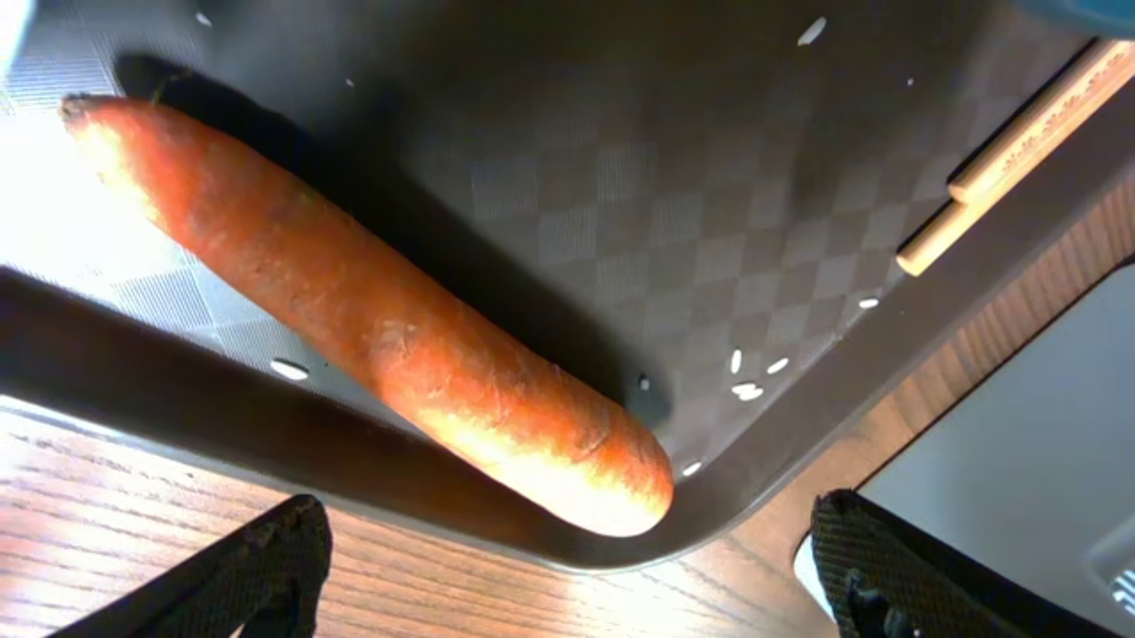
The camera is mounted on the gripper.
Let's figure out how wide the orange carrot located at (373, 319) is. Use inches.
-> 0.8 in
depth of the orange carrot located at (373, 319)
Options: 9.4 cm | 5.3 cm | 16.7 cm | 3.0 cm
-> 9.4 cm
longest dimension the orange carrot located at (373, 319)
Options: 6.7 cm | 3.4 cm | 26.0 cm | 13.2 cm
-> 13.2 cm
